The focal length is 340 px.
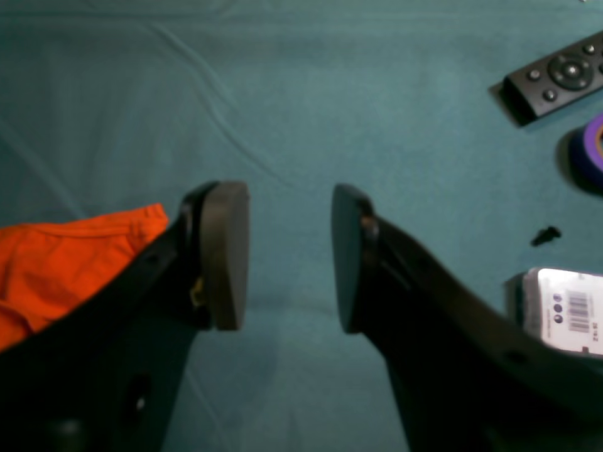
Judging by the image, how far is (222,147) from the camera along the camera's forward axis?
0.263 meters

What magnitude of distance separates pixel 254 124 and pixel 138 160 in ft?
0.310

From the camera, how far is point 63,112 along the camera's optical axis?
0.905ft

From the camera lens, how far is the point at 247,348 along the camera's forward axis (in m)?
0.226

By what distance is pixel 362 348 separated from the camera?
0.738ft

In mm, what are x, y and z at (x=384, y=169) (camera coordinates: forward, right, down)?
(254, 60, -41)

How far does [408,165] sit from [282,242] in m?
0.108

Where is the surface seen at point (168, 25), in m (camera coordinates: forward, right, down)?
(0.295, -0.116, -0.175)

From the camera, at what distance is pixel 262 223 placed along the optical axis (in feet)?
0.809

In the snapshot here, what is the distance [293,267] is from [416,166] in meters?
0.115

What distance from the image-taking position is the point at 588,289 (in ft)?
0.693

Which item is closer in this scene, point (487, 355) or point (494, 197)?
point (487, 355)

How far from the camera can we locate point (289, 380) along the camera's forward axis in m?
0.221

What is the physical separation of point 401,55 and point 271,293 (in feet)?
0.697

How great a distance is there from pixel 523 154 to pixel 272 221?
0.187m

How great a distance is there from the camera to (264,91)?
0.273 metres

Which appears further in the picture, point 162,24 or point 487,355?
point 162,24

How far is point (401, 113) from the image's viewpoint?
0.265m

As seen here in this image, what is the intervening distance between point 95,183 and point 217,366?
0.544 feet

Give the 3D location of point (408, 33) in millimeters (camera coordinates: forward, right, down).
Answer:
(283, 86, -156)

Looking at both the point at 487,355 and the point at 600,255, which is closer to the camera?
the point at 487,355
